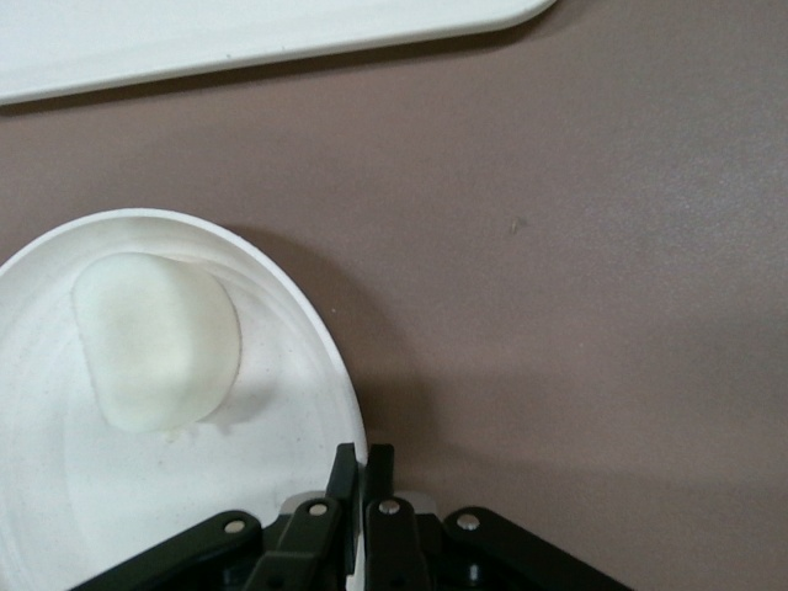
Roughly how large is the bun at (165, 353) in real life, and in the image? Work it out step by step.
Actual size: about 6.2 cm
Edge pixels: (142, 253), (182, 427)
Size in pixels = sqrt((182 - 142)^2 + (427 - 253)^2) = 179 px
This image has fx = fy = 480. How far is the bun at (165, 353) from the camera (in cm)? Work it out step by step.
Depth = focal length * actual size / size in pixels = 480 * 6.2 / 179 = 16.6 cm
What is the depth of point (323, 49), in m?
0.177
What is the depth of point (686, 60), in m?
0.155
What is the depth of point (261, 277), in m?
0.171
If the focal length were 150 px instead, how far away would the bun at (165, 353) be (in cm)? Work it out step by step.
Depth = focal length * actual size / size in pixels = 150 * 6.2 / 179 = 5.2 cm
